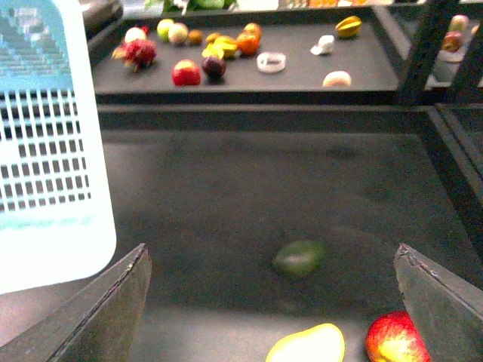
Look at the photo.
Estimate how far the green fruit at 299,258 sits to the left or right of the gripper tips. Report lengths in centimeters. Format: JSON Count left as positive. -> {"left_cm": -8.3}
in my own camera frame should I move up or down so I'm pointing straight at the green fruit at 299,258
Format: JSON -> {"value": "down"}
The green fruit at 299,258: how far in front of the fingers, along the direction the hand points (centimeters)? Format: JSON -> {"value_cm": 28.3}
